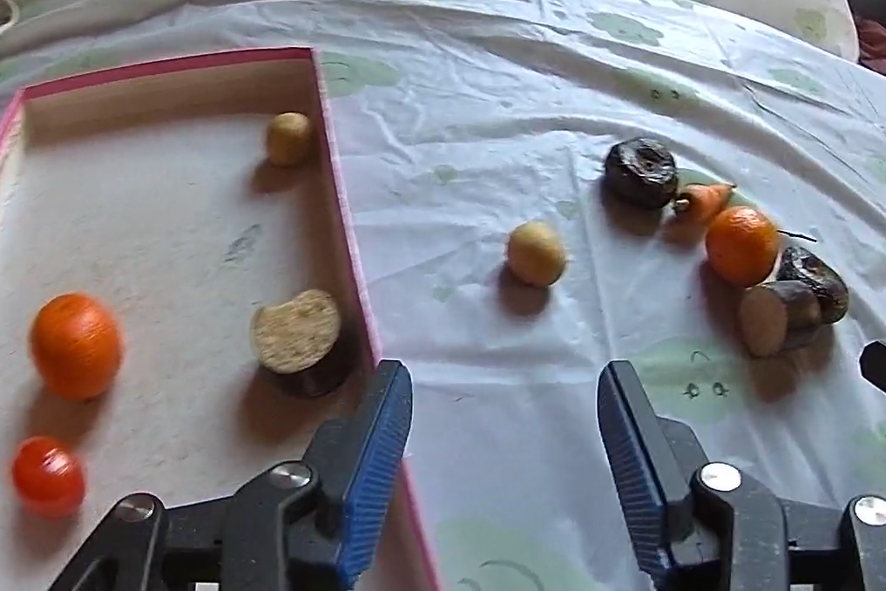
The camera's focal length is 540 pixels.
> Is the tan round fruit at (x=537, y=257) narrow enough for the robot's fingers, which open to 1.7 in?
Yes
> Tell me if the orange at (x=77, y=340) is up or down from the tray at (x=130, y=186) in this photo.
Down
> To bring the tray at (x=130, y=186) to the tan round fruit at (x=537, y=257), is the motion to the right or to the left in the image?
Right
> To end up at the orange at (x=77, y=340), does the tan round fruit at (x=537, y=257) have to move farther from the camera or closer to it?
Closer
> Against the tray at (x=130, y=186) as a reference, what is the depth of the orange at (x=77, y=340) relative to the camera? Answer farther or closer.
Closer
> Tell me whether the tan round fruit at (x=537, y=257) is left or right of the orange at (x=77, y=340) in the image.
Right
